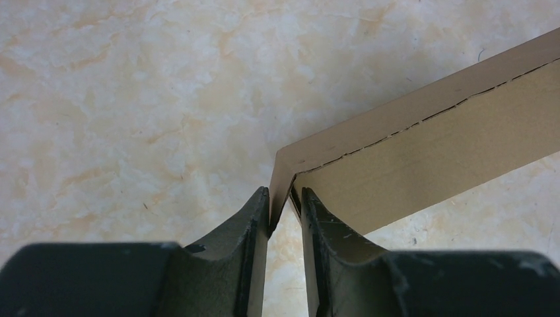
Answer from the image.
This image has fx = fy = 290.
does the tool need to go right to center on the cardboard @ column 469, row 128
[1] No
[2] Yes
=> 2
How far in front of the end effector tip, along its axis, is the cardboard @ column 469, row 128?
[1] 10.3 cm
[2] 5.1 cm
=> 2
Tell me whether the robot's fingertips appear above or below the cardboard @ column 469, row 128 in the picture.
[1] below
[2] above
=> 1
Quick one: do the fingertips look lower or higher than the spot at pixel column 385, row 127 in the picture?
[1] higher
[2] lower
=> 2
